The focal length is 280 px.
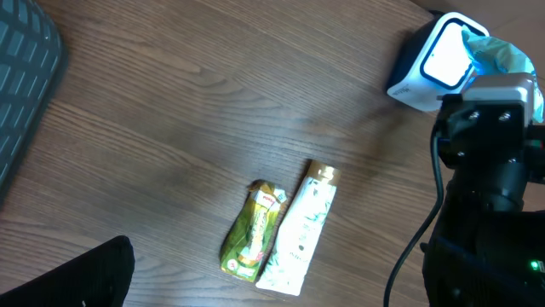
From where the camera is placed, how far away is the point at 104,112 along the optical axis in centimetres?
38.1

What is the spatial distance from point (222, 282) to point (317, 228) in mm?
166

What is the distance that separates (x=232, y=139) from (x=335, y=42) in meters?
0.23

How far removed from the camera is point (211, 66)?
0.41 metres

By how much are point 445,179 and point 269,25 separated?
1.300ft

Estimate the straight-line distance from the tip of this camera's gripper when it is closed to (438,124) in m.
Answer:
0.23

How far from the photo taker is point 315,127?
0.44 m

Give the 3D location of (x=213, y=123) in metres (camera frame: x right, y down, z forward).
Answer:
(-0.090, -0.046, 0.409)

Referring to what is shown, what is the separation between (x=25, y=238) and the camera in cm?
36.9

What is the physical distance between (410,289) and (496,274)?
49.8 cm

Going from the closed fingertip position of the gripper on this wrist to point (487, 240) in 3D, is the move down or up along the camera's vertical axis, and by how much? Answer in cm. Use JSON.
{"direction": "down", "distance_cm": 3.4}

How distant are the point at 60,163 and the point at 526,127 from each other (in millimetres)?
523

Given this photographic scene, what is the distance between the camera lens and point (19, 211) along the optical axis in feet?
1.20

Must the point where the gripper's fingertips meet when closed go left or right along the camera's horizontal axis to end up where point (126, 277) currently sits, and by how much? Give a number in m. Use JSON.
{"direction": "left", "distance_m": 0.049}

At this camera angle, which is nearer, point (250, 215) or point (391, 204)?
point (250, 215)

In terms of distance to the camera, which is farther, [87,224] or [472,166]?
[87,224]

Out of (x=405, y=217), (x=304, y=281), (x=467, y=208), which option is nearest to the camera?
(x=467, y=208)

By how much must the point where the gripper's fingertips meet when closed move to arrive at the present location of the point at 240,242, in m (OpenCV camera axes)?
(-0.046, 0.088, 0.287)

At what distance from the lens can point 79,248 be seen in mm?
381

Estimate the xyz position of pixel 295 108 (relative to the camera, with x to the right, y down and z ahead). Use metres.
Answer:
(0.033, -0.071, 0.431)

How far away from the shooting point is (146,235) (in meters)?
0.40

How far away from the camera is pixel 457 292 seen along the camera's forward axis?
7.4cm

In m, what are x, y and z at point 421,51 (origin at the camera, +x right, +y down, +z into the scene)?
(0.209, -0.147, 0.392)

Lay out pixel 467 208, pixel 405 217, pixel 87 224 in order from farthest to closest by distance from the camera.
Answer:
pixel 405 217 → pixel 87 224 → pixel 467 208

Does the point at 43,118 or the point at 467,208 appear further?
the point at 43,118

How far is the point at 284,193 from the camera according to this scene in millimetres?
410

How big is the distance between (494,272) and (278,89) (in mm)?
384
